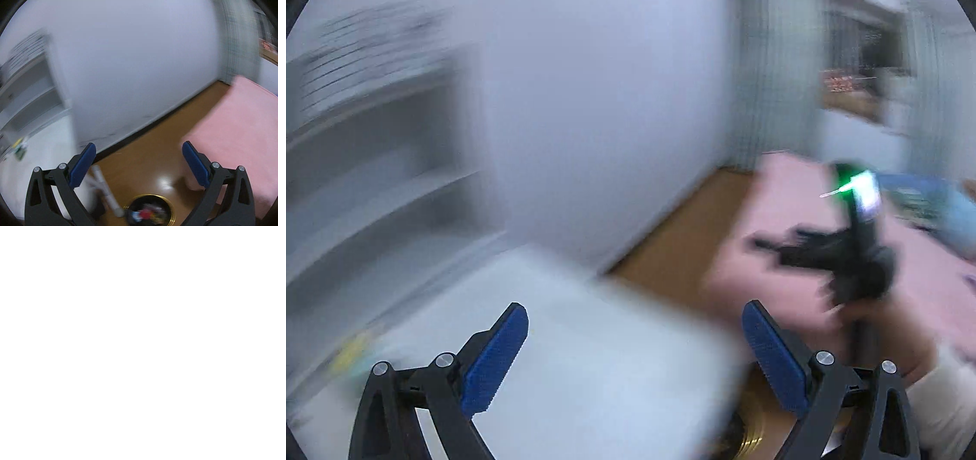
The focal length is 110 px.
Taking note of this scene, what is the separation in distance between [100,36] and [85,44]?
0.100m

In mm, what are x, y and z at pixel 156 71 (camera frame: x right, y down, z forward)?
(146, -365, 834)

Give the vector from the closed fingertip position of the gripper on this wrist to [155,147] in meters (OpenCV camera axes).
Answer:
(0.152, 0.259, 0.796)

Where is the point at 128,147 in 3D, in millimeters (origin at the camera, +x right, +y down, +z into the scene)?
(-94, 302, 963)

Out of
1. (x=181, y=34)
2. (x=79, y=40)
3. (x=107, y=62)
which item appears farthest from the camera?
(x=181, y=34)

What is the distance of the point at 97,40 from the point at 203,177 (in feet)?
2.279

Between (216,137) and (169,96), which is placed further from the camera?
(169,96)

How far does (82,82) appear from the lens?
0.553 meters

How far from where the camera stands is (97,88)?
634 mm

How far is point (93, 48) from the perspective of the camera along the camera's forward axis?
19.17 inches

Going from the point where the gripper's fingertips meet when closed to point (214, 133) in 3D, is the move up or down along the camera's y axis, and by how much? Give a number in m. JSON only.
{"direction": "down", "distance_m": 0.056}

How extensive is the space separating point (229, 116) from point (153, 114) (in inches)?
28.39

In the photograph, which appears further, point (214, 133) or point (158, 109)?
point (158, 109)

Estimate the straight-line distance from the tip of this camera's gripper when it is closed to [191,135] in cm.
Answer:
43.2

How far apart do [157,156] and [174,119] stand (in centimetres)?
51.9

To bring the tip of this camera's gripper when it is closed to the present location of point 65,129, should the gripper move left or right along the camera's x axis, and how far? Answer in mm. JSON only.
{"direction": "left", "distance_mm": 250}

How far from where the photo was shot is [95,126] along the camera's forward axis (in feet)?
2.463

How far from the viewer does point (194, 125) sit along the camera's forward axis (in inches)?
41.89

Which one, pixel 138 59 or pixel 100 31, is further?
pixel 138 59

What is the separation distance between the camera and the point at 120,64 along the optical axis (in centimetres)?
63.8

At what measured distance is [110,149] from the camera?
93.5cm

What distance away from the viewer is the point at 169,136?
3.308 ft

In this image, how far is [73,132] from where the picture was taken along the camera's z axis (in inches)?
11.32

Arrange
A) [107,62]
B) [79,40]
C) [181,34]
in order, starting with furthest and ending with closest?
[181,34]
[107,62]
[79,40]

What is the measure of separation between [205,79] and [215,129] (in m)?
1.370

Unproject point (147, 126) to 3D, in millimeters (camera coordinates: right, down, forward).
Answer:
(92, 118, 1098)

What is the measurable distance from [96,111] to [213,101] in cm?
166.4
